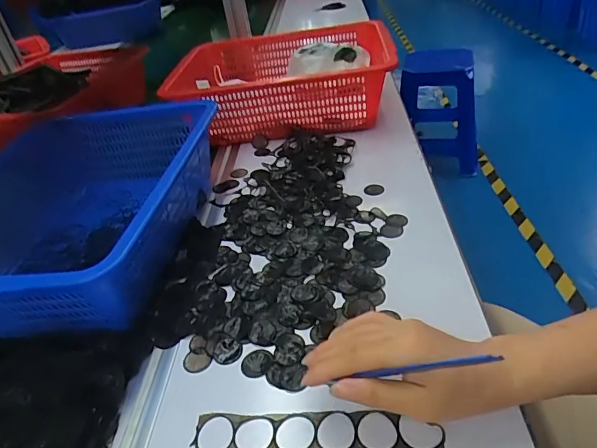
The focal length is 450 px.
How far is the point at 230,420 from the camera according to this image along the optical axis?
0.380m

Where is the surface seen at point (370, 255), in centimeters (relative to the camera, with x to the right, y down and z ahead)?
(8.3, 3.6, 52.3)

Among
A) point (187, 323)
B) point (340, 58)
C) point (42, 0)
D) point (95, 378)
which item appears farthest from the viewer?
point (42, 0)

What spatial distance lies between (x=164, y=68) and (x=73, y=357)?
1.423 meters

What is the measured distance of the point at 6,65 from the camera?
0.994 meters

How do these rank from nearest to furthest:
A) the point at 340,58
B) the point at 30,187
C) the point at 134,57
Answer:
the point at 30,187 → the point at 340,58 → the point at 134,57

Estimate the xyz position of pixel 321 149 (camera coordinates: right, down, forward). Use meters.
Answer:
(0.035, -0.116, 0.707)

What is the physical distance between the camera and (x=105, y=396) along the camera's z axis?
0.406m

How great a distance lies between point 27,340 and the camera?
1.492 ft

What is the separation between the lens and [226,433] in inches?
14.61

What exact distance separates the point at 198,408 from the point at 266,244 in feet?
0.723

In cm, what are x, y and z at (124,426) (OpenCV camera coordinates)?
(-14.9, 17.4, 39.0)

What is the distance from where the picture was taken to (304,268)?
0.518 meters

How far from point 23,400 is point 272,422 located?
8.89 inches

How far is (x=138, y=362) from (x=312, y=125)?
476 millimetres

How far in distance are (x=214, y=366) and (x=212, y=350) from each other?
1.8 cm

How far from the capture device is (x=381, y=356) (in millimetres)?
312

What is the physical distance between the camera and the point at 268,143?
2.595 feet

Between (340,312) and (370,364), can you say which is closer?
(370,364)

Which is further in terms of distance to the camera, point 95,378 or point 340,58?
point 340,58

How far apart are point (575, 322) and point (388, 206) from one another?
0.298 m

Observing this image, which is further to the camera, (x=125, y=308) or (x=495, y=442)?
(x=125, y=308)

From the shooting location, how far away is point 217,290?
1.672 feet
